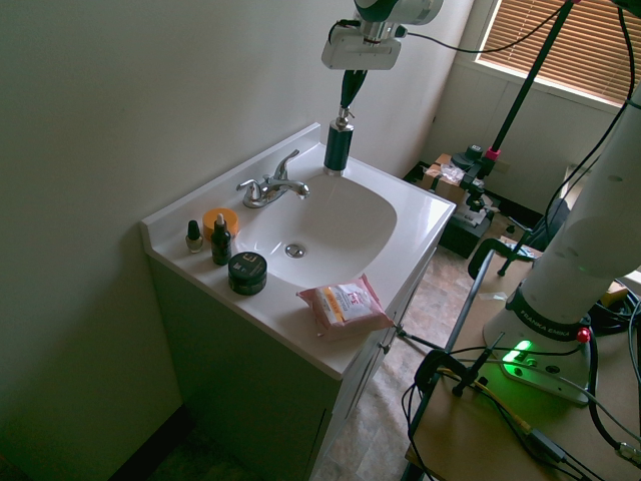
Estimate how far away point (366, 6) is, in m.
0.690
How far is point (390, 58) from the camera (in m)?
0.926
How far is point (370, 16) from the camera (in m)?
0.701
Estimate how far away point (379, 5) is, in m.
0.676
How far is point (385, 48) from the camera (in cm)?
89.9
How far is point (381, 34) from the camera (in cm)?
82.8
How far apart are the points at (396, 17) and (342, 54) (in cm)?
15.6
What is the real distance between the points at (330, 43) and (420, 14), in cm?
19.0
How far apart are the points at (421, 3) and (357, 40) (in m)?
0.163
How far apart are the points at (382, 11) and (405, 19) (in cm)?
7.0
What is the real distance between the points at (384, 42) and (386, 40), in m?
0.006
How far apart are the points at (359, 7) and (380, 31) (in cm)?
13.5
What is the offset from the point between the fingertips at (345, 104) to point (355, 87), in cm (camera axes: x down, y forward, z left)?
-2.8, -3.7, -2.1
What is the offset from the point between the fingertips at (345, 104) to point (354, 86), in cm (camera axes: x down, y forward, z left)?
-2.8, -4.1, -1.9
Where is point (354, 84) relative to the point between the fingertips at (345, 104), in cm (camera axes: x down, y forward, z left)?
-3.1, -4.6, -1.8
